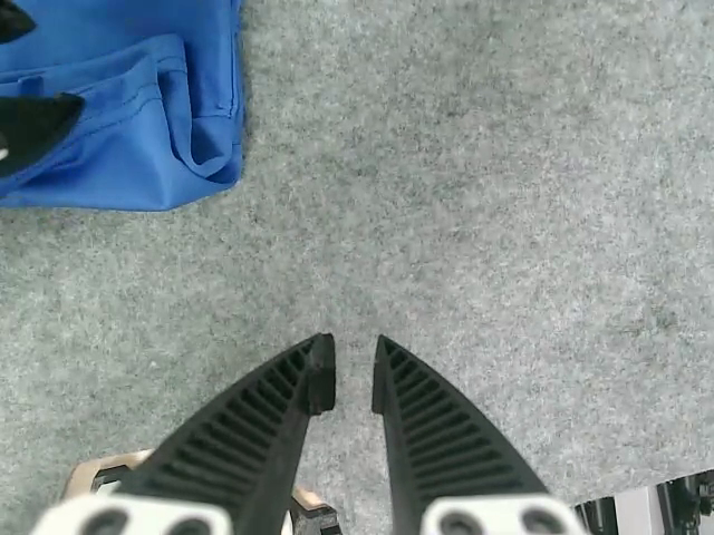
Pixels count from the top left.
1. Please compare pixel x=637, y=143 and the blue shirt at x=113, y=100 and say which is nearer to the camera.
blue shirt at x=113, y=100
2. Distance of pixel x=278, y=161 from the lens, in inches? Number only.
9.7
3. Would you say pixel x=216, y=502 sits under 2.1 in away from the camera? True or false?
False.
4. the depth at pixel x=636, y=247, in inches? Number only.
11.2
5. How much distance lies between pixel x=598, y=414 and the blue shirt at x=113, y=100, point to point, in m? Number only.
0.299
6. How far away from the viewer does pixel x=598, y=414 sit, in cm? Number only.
29.5
